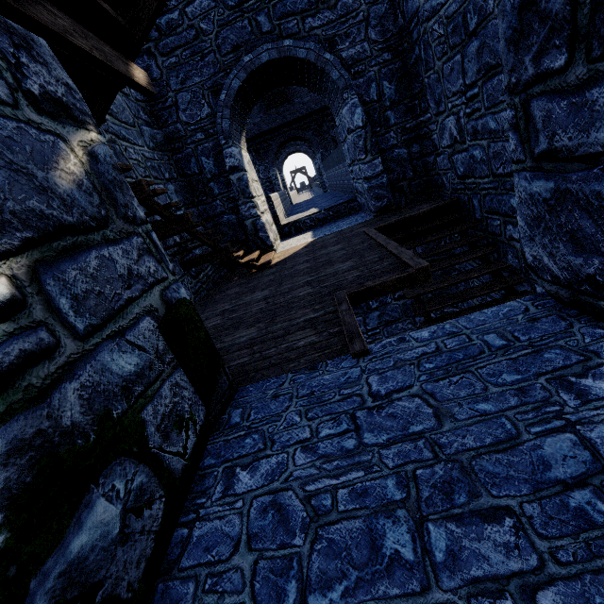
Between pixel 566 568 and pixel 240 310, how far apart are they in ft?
14.2

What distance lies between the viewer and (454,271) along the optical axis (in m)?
8.20

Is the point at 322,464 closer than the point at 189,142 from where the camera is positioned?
Yes

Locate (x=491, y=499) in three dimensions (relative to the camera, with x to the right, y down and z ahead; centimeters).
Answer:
(80, 83, 127)

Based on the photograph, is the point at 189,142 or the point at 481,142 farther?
the point at 189,142

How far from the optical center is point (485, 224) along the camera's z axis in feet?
19.5

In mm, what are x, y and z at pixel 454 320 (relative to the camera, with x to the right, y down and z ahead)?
(1297, 157, 2570)

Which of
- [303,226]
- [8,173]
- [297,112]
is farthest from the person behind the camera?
[297,112]

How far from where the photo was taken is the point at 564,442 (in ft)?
4.51

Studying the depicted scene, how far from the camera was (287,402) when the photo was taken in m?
2.35

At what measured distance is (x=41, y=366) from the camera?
1.24m

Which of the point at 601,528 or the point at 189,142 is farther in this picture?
the point at 189,142

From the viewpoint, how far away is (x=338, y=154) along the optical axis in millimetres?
10781

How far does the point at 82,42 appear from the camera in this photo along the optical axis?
6.61 feet

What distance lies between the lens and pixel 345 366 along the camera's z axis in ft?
8.23

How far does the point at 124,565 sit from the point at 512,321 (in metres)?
2.75

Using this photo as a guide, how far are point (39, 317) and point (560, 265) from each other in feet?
10.1

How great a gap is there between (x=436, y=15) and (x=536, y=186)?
5.33 meters

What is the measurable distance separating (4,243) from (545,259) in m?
3.22

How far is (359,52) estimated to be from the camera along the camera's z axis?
6.79 metres

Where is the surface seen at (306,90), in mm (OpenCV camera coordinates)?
(234, -11696, 16672)

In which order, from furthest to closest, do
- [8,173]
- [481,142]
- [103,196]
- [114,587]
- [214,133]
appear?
1. [214,133]
2. [481,142]
3. [103,196]
4. [8,173]
5. [114,587]

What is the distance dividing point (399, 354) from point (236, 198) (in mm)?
6629
